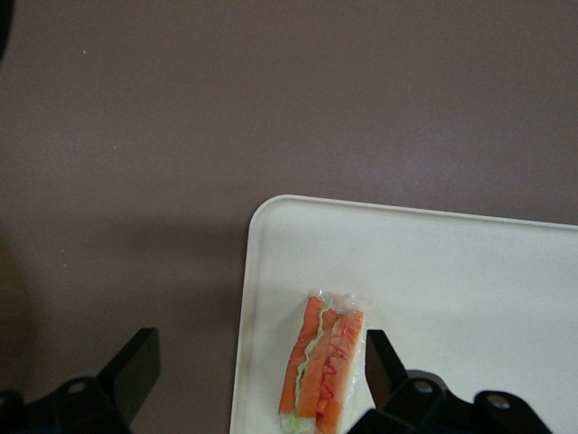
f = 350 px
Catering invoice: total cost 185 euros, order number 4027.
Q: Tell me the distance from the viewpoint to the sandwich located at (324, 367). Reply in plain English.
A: Somewhere near 25.0 centimeters.
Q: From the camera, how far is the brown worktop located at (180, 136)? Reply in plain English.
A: Approximately 31.7 centimeters.
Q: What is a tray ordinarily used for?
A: Carrying or holding items
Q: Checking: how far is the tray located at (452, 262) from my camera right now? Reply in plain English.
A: Around 31.0 centimeters.
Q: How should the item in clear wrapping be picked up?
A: It should be gripped gently so that it is not crushed and its wrapping is not torn.
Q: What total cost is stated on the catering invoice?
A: 185 euros
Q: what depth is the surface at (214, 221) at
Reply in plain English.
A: About 32.0 centimeters.
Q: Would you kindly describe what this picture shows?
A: A plastic-wrapped food item resembling a sandwich or hot dog lies on a white tray on a brown surface, with black gripper fingers at the lower edge.
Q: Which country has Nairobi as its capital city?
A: Kenya
